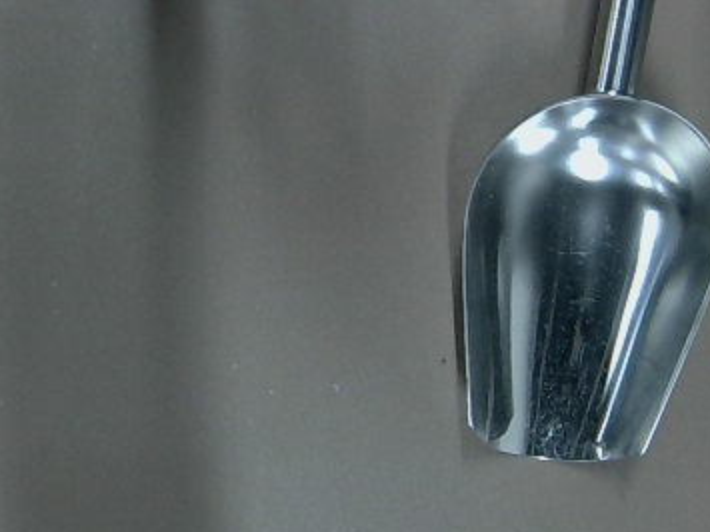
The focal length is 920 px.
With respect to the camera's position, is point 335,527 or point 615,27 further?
point 335,527

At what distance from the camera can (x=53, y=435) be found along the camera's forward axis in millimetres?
377

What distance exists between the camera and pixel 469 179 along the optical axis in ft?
1.269

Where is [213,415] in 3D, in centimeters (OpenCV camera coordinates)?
(-5.9, 6.2, 38.1)

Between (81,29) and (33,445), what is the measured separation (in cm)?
17.5

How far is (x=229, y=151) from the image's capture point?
1.249ft

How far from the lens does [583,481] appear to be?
0.389 meters

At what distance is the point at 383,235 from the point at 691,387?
0.456ft

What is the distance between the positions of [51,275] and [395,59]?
0.169 meters

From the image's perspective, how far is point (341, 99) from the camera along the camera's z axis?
383 mm

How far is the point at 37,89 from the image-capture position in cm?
37.6

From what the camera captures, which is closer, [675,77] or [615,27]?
[615,27]

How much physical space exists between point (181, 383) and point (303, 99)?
128 millimetres

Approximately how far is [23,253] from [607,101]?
239mm

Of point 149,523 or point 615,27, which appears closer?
point 615,27

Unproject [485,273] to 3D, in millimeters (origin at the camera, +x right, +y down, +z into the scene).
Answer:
(50, 3, 362)

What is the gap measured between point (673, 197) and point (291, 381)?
6.44 inches

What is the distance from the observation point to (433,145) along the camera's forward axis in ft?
1.264

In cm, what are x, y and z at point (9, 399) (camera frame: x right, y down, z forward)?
(-14.4, 5.6, 37.6)

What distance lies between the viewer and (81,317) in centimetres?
37.8

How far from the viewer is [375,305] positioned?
0.384 metres
